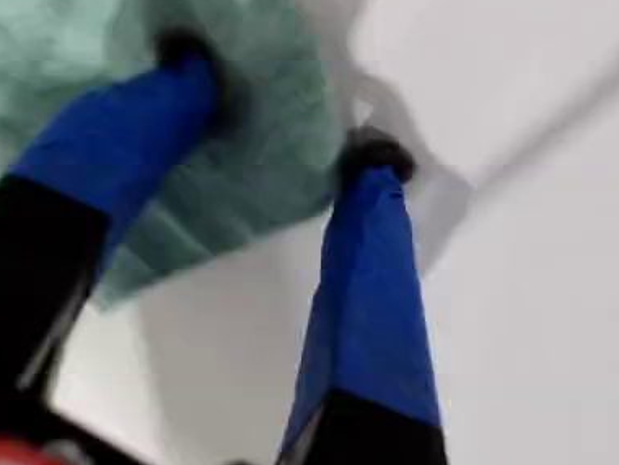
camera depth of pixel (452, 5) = 170 millimetres
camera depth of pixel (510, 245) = 197 millimetres
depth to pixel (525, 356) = 212 millimetres
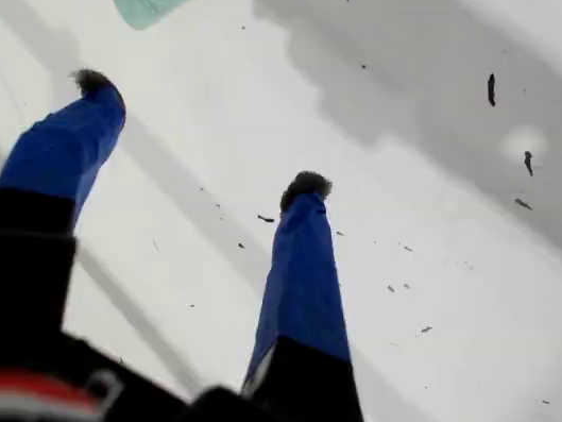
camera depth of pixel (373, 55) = 205 millimetres
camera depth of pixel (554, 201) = 190 millimetres
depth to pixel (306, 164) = 249 millimetres
